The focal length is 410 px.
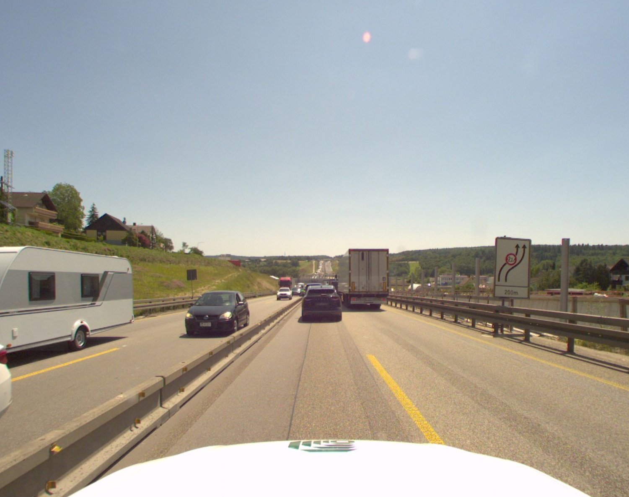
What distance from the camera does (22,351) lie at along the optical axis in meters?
4.13

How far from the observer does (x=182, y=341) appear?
11.6 meters

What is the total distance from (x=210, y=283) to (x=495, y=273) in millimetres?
69957

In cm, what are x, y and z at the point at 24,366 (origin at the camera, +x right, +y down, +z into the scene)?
(-294, 119, 405)

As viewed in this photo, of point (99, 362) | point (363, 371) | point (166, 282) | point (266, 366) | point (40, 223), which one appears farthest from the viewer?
point (40, 223)

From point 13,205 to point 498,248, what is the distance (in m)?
80.9

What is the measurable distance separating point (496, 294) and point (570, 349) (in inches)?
166

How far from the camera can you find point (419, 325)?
15.5 meters

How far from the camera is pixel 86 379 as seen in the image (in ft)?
22.4

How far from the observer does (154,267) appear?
79.1 m

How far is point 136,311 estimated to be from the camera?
13.4 meters

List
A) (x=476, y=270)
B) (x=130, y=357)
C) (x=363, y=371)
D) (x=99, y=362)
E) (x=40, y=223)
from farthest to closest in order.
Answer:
(x=40, y=223)
(x=476, y=270)
(x=130, y=357)
(x=99, y=362)
(x=363, y=371)

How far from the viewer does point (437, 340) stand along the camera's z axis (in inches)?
449

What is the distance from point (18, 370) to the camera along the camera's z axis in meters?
3.95

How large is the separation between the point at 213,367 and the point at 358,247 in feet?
65.4

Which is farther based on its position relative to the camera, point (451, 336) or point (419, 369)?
point (451, 336)

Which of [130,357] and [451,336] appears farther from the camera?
[451,336]

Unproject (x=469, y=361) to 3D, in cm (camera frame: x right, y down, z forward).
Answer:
(317, 227, 808)

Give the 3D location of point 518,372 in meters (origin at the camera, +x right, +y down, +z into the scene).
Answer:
(3.64, 2.18, 7.05)

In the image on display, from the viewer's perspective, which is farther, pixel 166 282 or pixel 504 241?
pixel 166 282

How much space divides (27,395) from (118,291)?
884 cm

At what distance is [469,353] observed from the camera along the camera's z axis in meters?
9.02

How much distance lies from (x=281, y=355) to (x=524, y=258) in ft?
30.4
